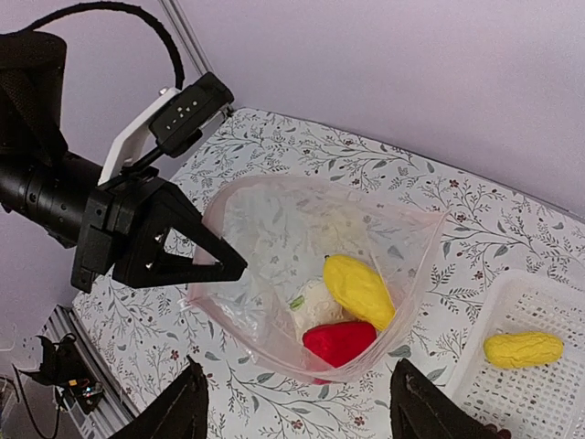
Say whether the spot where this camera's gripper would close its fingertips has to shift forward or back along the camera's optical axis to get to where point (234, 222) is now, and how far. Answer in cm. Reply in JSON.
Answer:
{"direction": "forward", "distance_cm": 12.4}

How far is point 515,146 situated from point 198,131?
499 millimetres

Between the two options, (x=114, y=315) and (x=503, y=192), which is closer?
(x=503, y=192)

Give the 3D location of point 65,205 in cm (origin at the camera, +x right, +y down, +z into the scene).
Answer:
(-14.2, -0.8, 15.8)

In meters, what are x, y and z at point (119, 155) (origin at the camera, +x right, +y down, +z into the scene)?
(-0.102, -0.036, 0.161)

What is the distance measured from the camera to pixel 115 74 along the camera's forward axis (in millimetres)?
579

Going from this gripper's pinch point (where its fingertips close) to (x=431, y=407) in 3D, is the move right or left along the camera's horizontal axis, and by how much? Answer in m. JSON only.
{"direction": "right", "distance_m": 0.033}

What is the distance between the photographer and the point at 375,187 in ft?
1.843

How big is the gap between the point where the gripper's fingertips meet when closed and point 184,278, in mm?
127

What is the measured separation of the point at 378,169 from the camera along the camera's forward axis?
0.584 metres

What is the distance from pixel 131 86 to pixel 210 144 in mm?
260

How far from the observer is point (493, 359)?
1.041 feet

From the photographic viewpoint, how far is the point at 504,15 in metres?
0.278

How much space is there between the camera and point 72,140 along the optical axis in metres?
0.554

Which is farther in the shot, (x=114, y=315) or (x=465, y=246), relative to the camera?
(x=114, y=315)

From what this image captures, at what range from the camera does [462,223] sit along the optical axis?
0.474 metres

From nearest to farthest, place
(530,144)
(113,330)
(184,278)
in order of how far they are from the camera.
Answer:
1. (184,278)
2. (530,144)
3. (113,330)

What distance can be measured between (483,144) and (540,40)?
8.79 inches

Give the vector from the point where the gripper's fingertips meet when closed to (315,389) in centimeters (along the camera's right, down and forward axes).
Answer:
(3.0, 19.3, 30.7)

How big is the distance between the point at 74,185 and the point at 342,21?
1.551 feet

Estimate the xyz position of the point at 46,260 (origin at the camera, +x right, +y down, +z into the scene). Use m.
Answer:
(-0.596, 0.102, 0.582)

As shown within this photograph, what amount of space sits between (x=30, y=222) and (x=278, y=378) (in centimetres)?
61.8

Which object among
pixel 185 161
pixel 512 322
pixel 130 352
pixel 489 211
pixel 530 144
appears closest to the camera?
pixel 512 322

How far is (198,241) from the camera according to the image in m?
0.192

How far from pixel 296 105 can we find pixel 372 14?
32.6 cm

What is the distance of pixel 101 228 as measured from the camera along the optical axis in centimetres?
14.1

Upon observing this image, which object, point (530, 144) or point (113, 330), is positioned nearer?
point (530, 144)
